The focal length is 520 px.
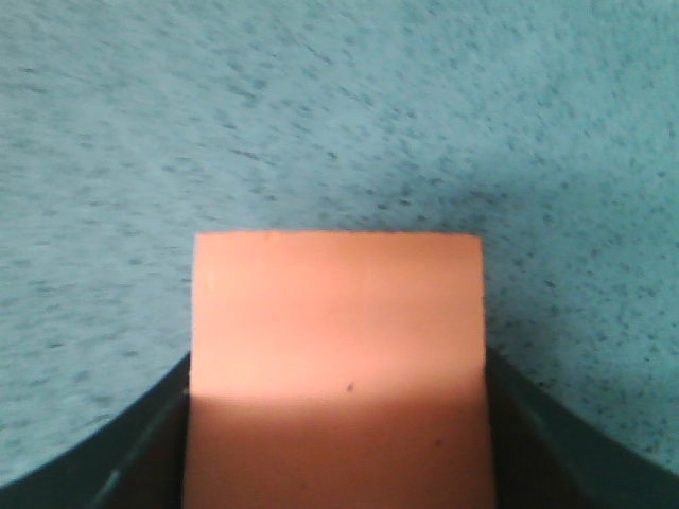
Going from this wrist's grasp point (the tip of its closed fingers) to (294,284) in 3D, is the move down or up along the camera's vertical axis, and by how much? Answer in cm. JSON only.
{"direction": "up", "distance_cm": 2.3}

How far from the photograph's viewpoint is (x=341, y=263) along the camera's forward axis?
0.105 metres

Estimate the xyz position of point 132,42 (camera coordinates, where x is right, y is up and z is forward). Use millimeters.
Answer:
(-79, 77, 204)

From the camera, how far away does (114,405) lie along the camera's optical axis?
170 mm

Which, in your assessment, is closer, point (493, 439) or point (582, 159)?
point (493, 439)

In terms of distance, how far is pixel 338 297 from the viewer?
0.338 ft

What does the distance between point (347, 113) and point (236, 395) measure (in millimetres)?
130

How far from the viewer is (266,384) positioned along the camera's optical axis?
95 millimetres

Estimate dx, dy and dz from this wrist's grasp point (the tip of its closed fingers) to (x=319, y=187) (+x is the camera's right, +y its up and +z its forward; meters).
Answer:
(-0.009, 0.052, 0.076)

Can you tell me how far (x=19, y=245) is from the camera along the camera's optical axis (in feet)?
0.597

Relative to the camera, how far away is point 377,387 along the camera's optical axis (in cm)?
9.9

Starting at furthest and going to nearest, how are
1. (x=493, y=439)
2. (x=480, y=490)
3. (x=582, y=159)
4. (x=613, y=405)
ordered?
(x=582, y=159)
(x=613, y=405)
(x=493, y=439)
(x=480, y=490)

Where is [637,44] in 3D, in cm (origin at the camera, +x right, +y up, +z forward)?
(12.2, 8.0, 21.3)

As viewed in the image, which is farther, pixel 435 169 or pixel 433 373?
pixel 435 169

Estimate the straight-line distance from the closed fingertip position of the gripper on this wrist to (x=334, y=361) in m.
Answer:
0.020

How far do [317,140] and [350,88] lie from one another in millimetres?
25

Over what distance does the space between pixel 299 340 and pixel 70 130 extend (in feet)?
0.469

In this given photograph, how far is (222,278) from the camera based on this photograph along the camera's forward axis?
10.4 centimetres

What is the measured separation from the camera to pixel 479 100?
20.3 centimetres

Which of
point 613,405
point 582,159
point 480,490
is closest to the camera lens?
point 480,490

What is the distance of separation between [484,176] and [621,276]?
0.059m

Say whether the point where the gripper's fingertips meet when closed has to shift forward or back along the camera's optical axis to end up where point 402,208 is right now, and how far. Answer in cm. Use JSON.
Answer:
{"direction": "forward", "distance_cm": 7.5}

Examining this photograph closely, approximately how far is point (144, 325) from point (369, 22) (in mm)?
143

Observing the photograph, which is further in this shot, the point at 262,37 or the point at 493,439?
the point at 262,37

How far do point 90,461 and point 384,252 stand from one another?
0.062 m

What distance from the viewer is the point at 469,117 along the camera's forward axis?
0.201 metres

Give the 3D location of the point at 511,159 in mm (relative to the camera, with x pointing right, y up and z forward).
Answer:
(66, 31, 198)
